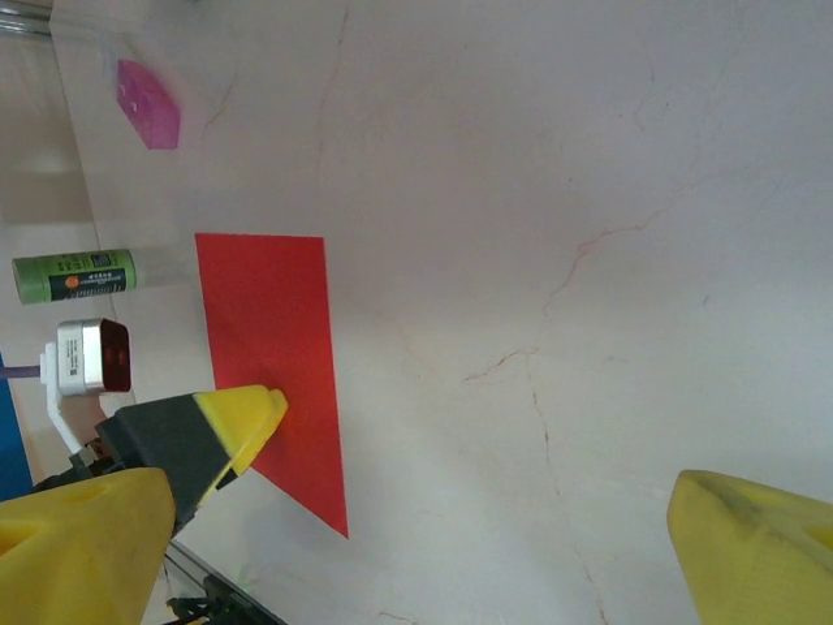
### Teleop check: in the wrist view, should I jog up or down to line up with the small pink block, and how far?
Around 3.9 centimeters up, I think.

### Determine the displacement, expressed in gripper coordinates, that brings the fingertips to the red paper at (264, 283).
Move 10.7 centimeters left, 6.9 centimeters down and 25.6 centimeters forward.

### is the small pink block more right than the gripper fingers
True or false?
false

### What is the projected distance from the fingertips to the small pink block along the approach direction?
36.9 centimeters ahead.

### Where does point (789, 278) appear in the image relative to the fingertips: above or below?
In the image, point (789, 278) is above the fingertips.

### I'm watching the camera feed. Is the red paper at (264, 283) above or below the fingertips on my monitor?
The red paper at (264, 283) appears above the fingertips in the image.

